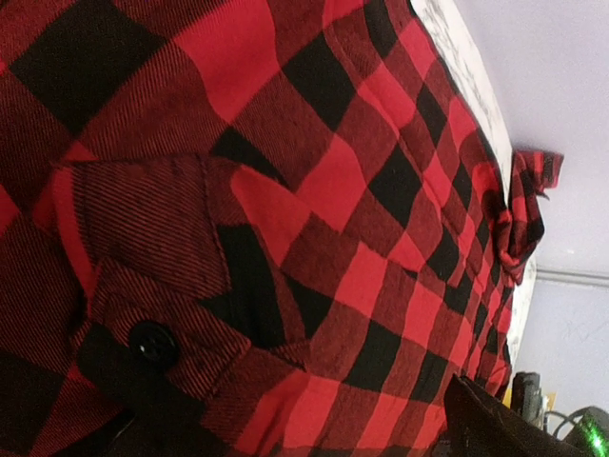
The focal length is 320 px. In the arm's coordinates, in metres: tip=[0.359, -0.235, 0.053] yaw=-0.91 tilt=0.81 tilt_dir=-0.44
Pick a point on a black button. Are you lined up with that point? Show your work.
Black button: at (152, 343)
Spot straight below the gripper: (253, 364)
Offset right in the image: about -0.043 m
Offset up in the image: about 0.028 m
Image right, in the arm's axes = (cos(yaw), sin(yaw)) = (cos(-0.91), sin(-0.91)) = (0.614, -0.790)
Image up, in the arm's axes = (-sin(yaw), cos(yaw)) = (0.790, 0.614)
Move = offset right * image right + offset up * image up = -0.043 * (0.614, -0.790) + 0.028 * (0.790, 0.614) = (-0.004, 0.051) m
Target = tip + move = (0.359, -0.235) + (-0.004, 0.051) = (0.355, -0.184) m
Distance to move = sqrt((-0.004)^2 + 0.051^2) = 0.051 m
Lined up (within 0.02 m)? 0.051 >= 0.02, so no
